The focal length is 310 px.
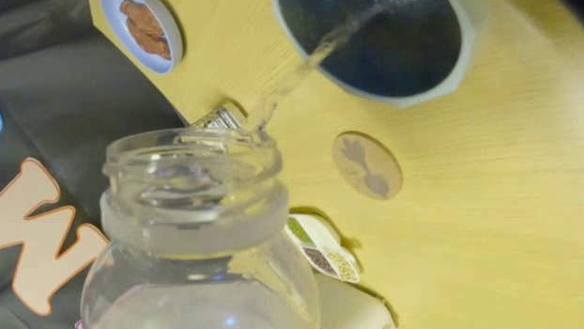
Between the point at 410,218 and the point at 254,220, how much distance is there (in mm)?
274

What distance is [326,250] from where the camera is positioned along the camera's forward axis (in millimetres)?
450

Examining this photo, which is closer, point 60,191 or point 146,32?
point 146,32

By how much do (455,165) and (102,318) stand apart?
9.75 inches

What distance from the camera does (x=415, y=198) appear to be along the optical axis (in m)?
0.283

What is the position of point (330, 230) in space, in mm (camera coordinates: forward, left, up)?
(420, -57, -102)

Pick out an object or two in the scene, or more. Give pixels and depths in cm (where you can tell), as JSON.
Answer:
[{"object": "small round wooden disc", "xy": [366, 165], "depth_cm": 30.9}, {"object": "round blue-rimmed coaster", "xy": [142, 27], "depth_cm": 39.2}, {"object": "clear glass bottle", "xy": [200, 308]}, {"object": "cup", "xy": [376, 18]}]

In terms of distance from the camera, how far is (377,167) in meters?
0.296

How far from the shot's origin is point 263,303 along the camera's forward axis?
0.069 m

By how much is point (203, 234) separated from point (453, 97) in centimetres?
20.3

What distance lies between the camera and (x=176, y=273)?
0.063 meters

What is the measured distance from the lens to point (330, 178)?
0.389m

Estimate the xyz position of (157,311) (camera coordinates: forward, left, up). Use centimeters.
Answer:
(6.0, 3.1, -4.0)

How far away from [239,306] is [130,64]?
2.621 feet

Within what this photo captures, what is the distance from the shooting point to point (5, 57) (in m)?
0.520

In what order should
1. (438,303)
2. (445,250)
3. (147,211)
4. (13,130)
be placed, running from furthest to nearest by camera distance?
(13,130) → (438,303) → (445,250) → (147,211)

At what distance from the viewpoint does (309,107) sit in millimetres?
329

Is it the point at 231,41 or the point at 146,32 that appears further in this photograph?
the point at 146,32
